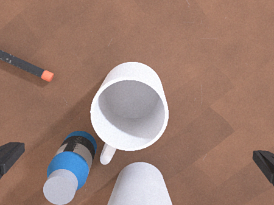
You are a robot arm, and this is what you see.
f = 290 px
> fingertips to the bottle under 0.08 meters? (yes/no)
no
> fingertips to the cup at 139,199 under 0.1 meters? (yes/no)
no
